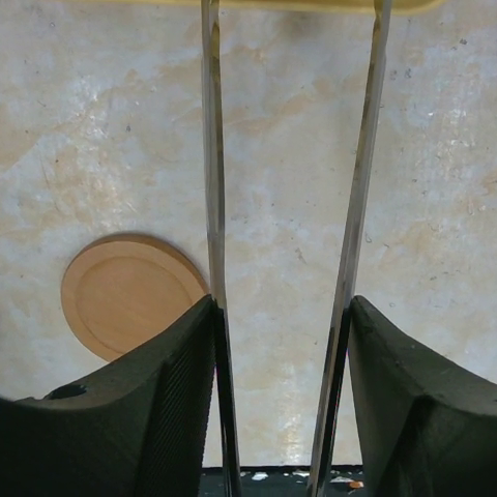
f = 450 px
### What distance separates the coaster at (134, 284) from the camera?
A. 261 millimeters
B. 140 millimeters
A.

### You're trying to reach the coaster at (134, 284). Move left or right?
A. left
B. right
A.

